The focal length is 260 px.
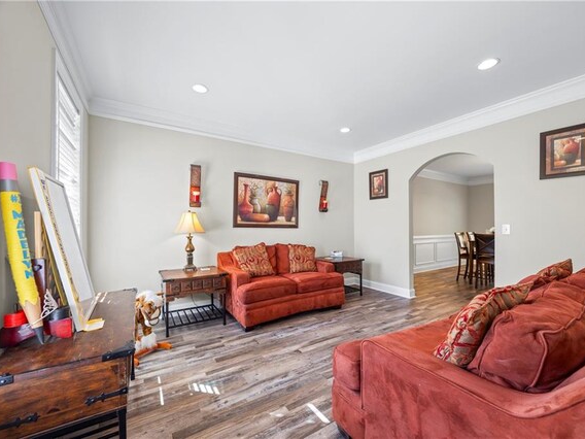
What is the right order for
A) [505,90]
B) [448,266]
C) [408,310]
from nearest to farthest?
[505,90]
[408,310]
[448,266]

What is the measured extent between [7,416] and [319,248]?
4.10 metres

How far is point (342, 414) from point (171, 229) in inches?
115

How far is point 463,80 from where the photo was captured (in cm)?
255

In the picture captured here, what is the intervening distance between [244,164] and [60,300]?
9.99ft

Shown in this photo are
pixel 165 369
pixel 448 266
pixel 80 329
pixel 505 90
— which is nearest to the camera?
pixel 80 329

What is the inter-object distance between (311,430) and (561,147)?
3584 mm

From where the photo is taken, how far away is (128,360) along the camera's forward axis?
3.68 ft

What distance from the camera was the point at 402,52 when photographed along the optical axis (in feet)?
7.06

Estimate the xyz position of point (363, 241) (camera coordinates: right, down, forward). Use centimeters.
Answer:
(140, 43, 499)

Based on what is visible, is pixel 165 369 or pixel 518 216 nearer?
pixel 165 369

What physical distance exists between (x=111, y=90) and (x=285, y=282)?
2.89 meters

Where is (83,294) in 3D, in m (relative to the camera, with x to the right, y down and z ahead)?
(-1.20, 0.43, 1.55)

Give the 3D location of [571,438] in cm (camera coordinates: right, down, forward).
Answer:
(67, 52, 59)

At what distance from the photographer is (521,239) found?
291cm

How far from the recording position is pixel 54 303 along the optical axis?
1149 mm

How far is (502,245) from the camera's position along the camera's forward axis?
3.08 meters

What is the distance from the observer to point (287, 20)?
1847 mm

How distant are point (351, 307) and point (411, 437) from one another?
279cm

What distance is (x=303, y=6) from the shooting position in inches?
68.0

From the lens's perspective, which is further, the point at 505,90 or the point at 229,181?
the point at 229,181

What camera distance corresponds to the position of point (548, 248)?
271cm

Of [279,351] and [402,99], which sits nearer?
[279,351]
